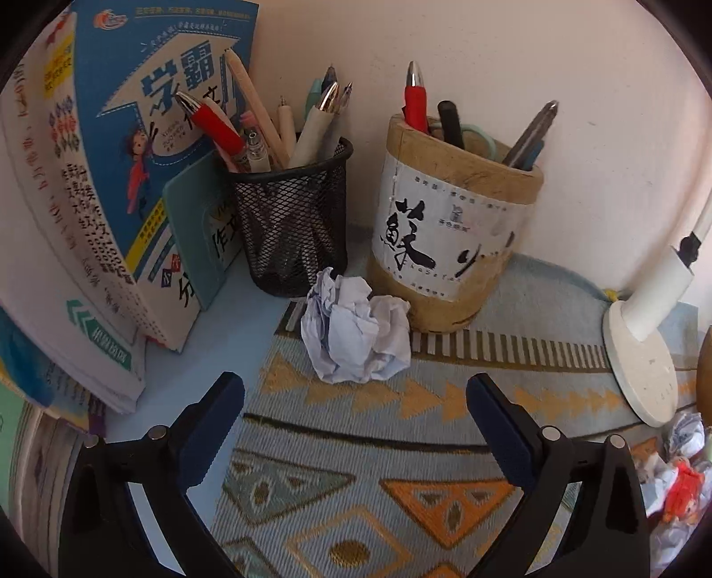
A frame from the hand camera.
Distance from camera to the crumpled paper ball @ 355,328: does it exceed 5.9 cm? Reply YES or NO. YES
How far does the surface at 205,492 lie from the point of view of this shot? Use centimetres. 10.0
Camera-to-surface at 171,221 range? Use centimetres. 12.4
How far does the camera sit from the surface at 168,182? Use centimetres. 11.1
Depth of the surface at 262,276 minus depth of the surface at 477,279? Use centimetres. 4.9
Report the depth value at the surface at 406,255. Use centimetres. 14.9
Checking: how far is the surface at 164,236 from my camera right now? Use centimetres. 12.2
How distant is the crumpled paper ball @ 355,328 from the surface at 171,221? Use centimetres. 11.7
